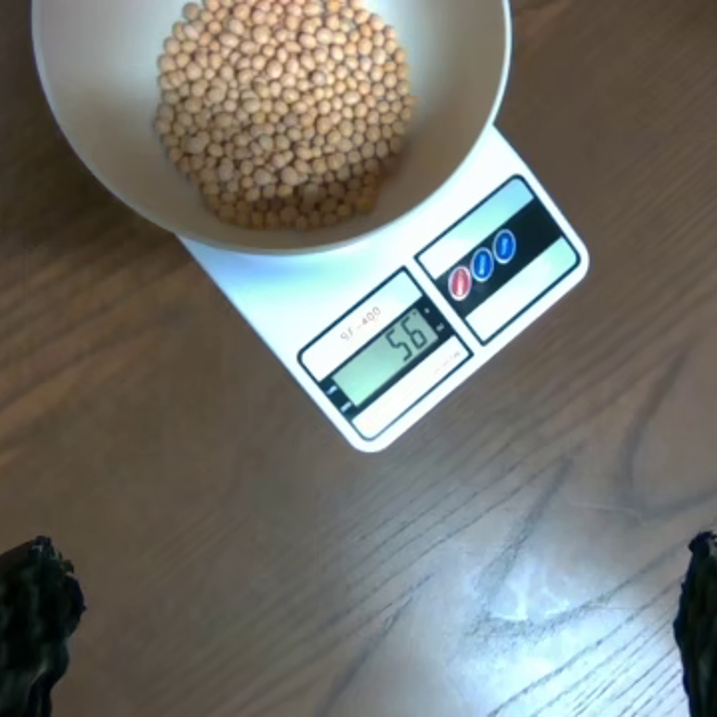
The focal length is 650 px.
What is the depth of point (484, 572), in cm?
32.3
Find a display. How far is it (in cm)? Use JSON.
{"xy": [407, 339], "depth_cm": 31.1}
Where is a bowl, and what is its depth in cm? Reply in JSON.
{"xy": [96, 36], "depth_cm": 24.8}
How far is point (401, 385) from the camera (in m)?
0.310
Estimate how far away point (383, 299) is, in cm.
30.8
